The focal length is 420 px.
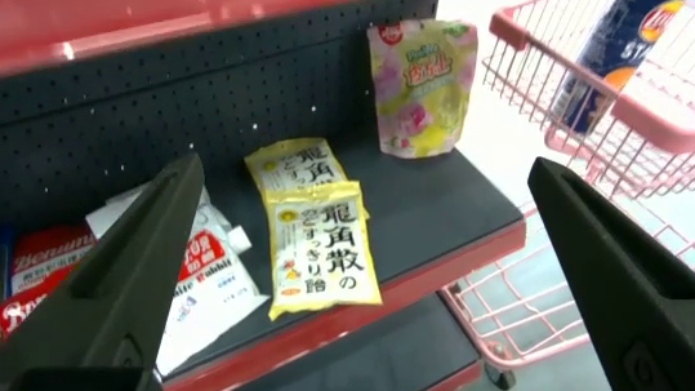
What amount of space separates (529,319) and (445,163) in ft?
1.78

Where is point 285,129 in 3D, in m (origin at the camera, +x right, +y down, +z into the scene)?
(-0.099, -0.103, 0.667)

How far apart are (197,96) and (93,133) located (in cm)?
13.8

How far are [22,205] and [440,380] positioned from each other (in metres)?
0.76

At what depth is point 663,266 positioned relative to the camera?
3.46 inches

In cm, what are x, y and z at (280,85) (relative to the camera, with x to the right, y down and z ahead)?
(-9.8, -15.9, 61.2)

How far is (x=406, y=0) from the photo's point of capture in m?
0.62

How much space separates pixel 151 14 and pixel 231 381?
41.4cm

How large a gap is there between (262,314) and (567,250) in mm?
430

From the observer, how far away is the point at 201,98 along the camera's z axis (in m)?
0.57

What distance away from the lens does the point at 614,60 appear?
51.1 cm

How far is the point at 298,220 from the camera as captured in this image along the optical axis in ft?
1.84

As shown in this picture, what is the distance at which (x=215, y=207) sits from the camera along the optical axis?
1.962ft

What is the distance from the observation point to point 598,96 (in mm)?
540

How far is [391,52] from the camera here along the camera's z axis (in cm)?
59.5

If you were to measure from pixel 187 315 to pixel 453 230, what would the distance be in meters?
0.35

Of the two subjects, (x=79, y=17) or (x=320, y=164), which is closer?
(x=79, y=17)

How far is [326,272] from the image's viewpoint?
1.667 ft

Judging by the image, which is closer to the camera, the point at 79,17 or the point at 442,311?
the point at 79,17

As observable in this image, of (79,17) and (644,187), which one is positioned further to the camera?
(644,187)

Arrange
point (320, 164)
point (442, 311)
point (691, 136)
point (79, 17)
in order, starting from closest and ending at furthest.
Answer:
point (79, 17) < point (691, 136) < point (320, 164) < point (442, 311)

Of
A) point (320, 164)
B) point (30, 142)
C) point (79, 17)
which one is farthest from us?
point (320, 164)

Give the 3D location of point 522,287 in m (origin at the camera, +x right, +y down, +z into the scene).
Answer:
(0.454, 0.238, 1.112)
